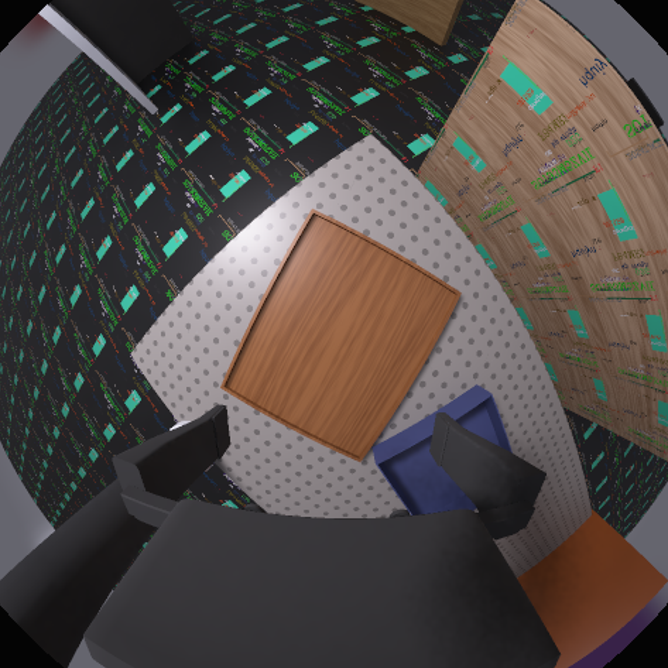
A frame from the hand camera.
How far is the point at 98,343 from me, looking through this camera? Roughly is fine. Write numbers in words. One hundred six centimetres
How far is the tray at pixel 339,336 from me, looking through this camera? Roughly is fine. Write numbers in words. Thirty-five centimetres
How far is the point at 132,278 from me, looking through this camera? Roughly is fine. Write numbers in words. One hundred two centimetres
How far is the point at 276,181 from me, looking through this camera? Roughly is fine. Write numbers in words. Ninety-six centimetres
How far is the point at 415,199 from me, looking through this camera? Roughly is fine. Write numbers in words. Thirty-three centimetres
